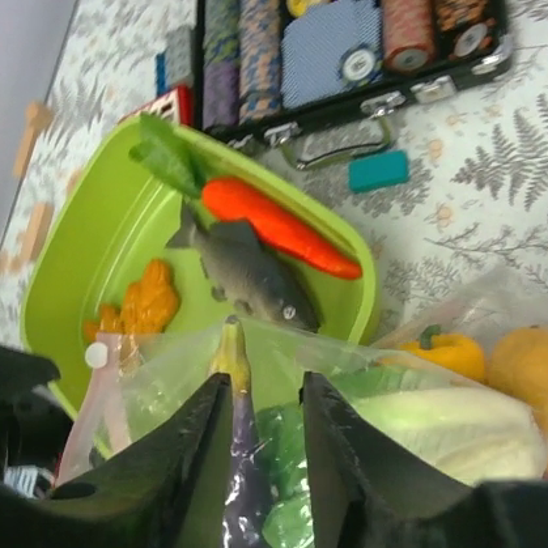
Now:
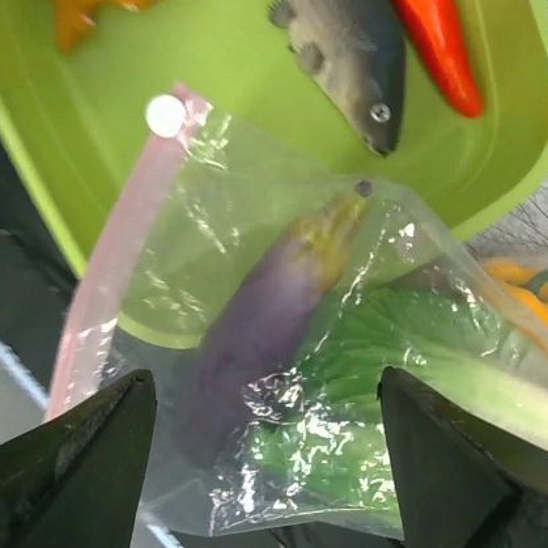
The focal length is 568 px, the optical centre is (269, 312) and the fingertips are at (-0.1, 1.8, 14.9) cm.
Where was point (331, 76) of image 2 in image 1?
[255, 309]
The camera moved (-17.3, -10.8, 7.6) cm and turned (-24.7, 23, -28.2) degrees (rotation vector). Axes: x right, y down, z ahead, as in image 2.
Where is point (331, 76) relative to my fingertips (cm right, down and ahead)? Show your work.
Same point in image 1: (255, 309)
Lens distortion: small
Corrected for the turn = (255, 309) rotated by (24.7, -23, 28.2) degrees = (76, -32)
Disparity in x = 76 − 331 = -255 px
Pixels from centre = 76 − 269 = -193 px
Depth = (focal length × move right − pixels from centre × move ahead) / disparity = (568 × (-17.3) − (-193) × 7.6) / (-255) = (-9826.4 − (-1466.8)) / (-255) = -8359.6 / (-255) = 32.8 cm
Right of the camera = (x − centre x) × depth / focal length = (331 − 269) × 32.8 / 568 = 3.6 cm
Down from the camera = (y − centre y) × depth / focal length = (76 − 312) × 32.8 / 568 = -13.6 cm
From the fingertips = (right, down, depth) − fingertips = (3.6, -13.6, 32.8) − (-0.1, 1.8, 14.9) = (3.7, -15.4, 17.9) cm
Between the fingers? no
